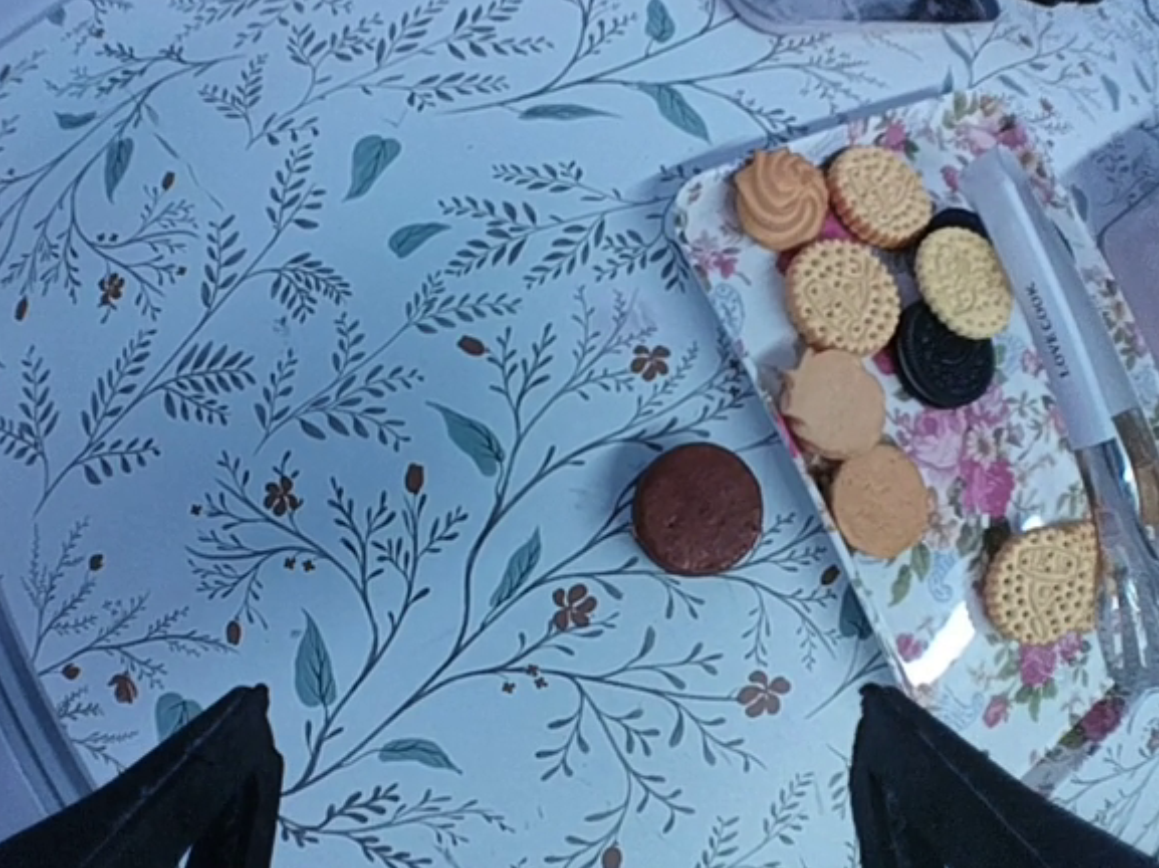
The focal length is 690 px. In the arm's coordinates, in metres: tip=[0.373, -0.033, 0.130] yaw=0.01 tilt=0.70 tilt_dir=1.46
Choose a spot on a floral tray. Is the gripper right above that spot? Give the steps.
Floral tray: at (995, 459)
Spot straight below the gripper: (527, 638)
Offset right in the image ≈ 0.192 m
Offset up in the image ≈ 0.058 m
Image right, in the arm's axes = (cos(yaw), sin(yaw)) = (cos(0.01), sin(0.01)) = (1.000, 0.010)
Image up, in the arm's axes = (-sin(yaw), cos(yaw)) = (-0.010, 1.000)
Move = offset right × image right + offset up × image up = 0.192 × (1.000, 0.010) + 0.058 × (-0.010, 1.000) = (0.191, 0.060) m
Target = tip + move = (0.373, -0.033) + (0.191, 0.060) = (0.564, 0.027) m
Length of the move = √(0.191² + 0.060²) = 0.200 m
Lined up (within 0.02 m)? 0.200 ≥ 0.02, so no
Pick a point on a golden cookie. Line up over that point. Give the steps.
Golden cookie: at (963, 282)
Spot straight below the gripper: (527, 638)
Offset right in the image ≈ 0.170 m
Offset up in the image ≈ 0.126 m
Image right, in the arm's axes = (cos(yaw), sin(yaw)) = (cos(0.01), sin(0.01)) = (1.000, 0.010)
Image up, in the arm's axes = (-sin(yaw), cos(yaw)) = (-0.010, 1.000)
Move = offset right × image right + offset up × image up = 0.170 × (1.000, 0.010) + 0.126 × (-0.010, 1.000) = (0.169, 0.128) m
Target = tip + move = (0.373, -0.033) + (0.169, 0.128) = (0.542, 0.095) m
Length of the move = √(0.169² + 0.128²) = 0.212 m
Lined up to begin with (within 0.02 m)? 0.212 ≥ 0.02, so no
